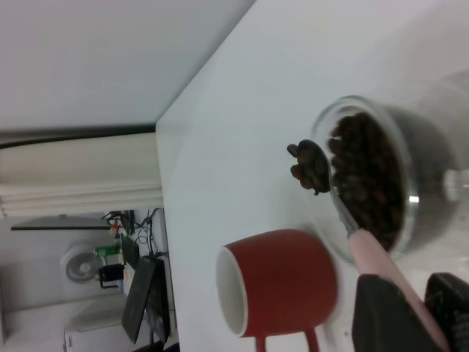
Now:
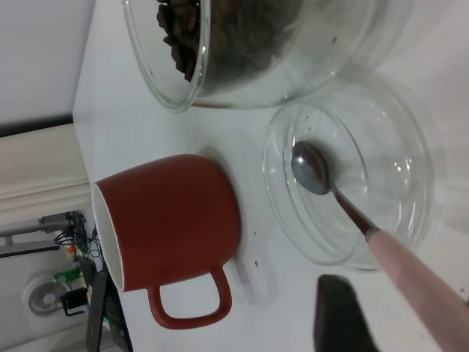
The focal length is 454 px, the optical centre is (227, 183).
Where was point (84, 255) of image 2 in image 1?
[128, 236]
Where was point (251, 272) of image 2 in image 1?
[339, 338]
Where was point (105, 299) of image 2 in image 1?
[150, 287]
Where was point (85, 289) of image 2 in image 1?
[122, 266]
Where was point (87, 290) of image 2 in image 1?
[123, 267]
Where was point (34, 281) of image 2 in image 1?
[74, 249]
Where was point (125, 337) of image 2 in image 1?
[163, 324]
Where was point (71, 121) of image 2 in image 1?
[153, 130]
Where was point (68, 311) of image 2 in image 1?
[103, 283]
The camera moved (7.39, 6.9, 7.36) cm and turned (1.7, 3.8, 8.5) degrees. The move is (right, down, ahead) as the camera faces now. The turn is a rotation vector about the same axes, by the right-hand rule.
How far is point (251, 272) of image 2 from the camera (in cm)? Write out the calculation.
Match in image 1: (339, 338)
Lens distortion: small
Without the rotation = (339, 338) rotated by (-1.7, -3.8, -8.5) degrees = (331, 335)
Shift in x = 331 - 251 = 80 px
Pixels from centre = 331 - 227 = 104 px
Depth = (focal length * move right - pixels from centre * move ahead) / shift = (454 * 7.39 - 104 * 7.36) / 80 = (3355.06 - 765.44) / 80 = 2589.62 / 80 = 32.4 cm
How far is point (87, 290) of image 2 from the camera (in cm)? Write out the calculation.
Match in image 1: (123, 267)
Lens distortion: small
Without the rotation = (123, 267) rotated by (-1.7, -3.8, -8.5) degrees = (105, 300)
Shift in x = 105 - 87 = 18 px
Pixels from centre = 105 - 227 = -122 px
Depth = (focal length * move right - pixels from centre * move ahead) / shift = (454 * 7.39 - (-122) * 7.36) / 18 = (3355.06 - (-897.92)) / 18 = 4252.98 / 18 = 236.3 cm
